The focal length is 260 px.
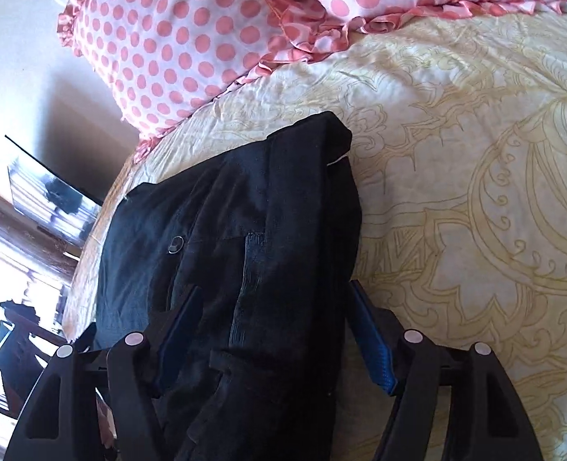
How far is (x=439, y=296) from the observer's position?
0.09m

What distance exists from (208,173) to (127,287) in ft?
0.42

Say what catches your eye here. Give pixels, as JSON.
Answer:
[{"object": "pants", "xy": [240, 241]}, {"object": "button", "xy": [174, 244]}]

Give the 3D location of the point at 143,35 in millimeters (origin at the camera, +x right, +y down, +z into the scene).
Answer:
(-226, -317, 283)

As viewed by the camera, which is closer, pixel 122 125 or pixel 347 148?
pixel 347 148

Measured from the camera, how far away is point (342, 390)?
97mm

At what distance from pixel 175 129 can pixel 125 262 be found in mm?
325

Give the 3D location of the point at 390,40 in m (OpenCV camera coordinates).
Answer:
(0.111, -0.189, 0.191)

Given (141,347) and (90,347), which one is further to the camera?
(90,347)

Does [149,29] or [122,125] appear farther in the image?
[122,125]

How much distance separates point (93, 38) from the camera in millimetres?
292

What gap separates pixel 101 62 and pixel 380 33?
0.51m

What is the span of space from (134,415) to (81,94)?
874 mm

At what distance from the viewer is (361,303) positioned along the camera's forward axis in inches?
3.73

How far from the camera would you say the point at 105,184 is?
958 millimetres

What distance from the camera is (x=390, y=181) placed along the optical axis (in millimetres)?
133

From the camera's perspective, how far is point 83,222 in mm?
1029

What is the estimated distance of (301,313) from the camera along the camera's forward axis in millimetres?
93
